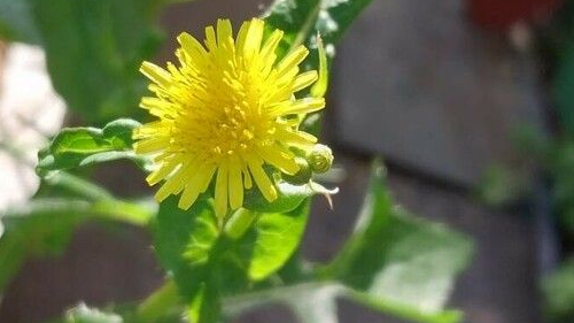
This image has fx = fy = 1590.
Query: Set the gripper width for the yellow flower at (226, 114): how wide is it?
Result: 1.0 inches
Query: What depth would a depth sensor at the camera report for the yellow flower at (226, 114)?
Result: 7.6 inches
